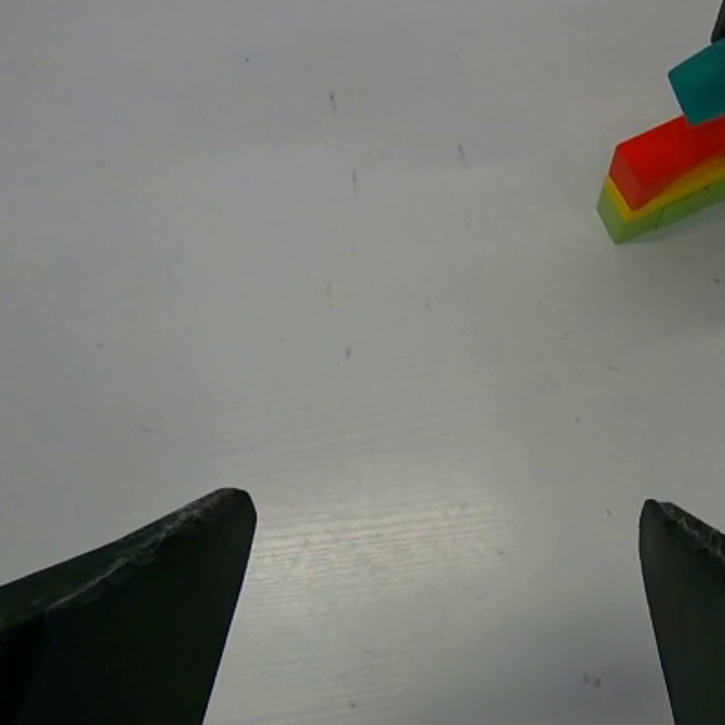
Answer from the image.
The teal block @ (718, 73) is positioned to the gripper's right.
Counting only the direction the gripper points, the teal block @ (718, 73) is ahead of the jaw tips by 21.4 cm.
